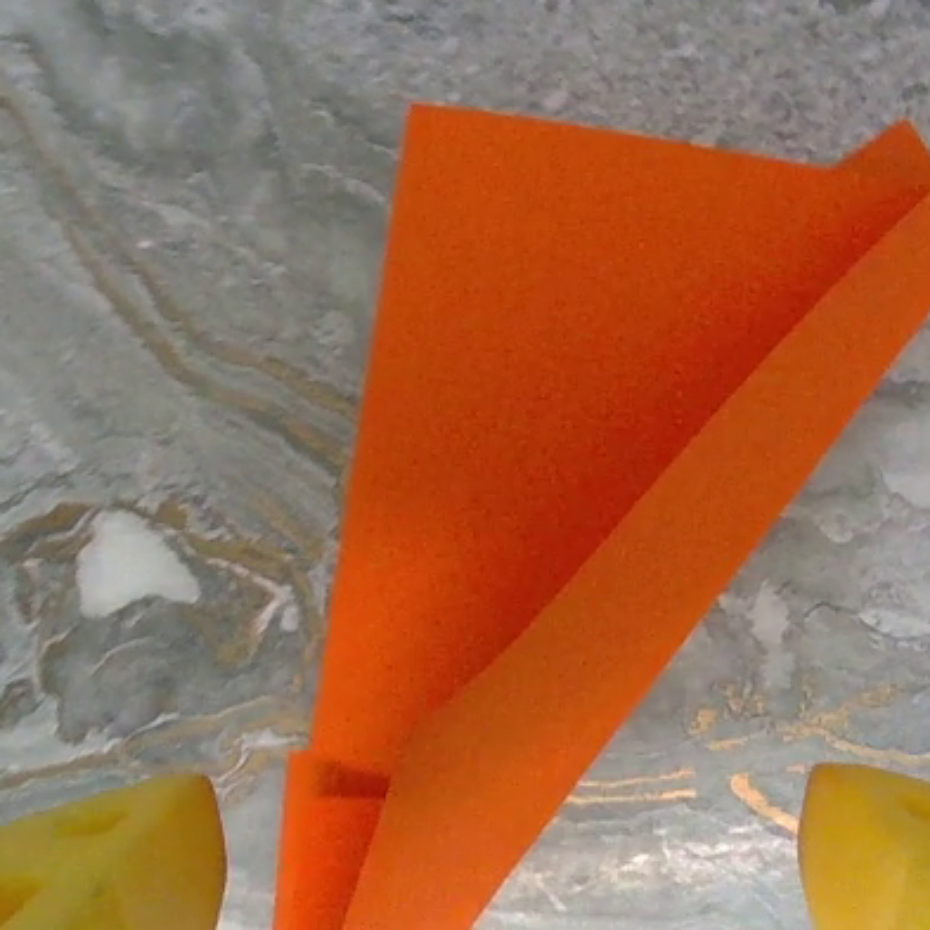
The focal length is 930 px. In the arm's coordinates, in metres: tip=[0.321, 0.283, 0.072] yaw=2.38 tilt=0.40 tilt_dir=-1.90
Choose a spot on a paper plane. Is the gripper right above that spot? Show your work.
Paper plane: at (559, 538)
Where the gripper would land: (560, 693)
Error right in the image ≈ -0.001 m
Error up in the image ≈ 0.020 m
Image right, in the arm's axes = (cos(yaw), sin(yaw)) = (cos(2.38), sin(2.38)) = (-0.724, 0.690)
Image up, in the arm's axes = (-sin(yaw), cos(yaw)) = (-0.690, -0.724)
Move = error right * image right + error up * image up = -0.001 * (-0.724, 0.690) + 0.020 * (-0.690, -0.724) = (-0.013, -0.015) m
Target = tip + move = (0.321, 0.283) + (-0.013, -0.015) = (0.308, 0.268) m
Distance to move = sqrt((-0.013)^2 + (-0.015)^2) = 0.01985 m
Lined up (within 0.02 m)? 0.01985 < 0.02, so yes
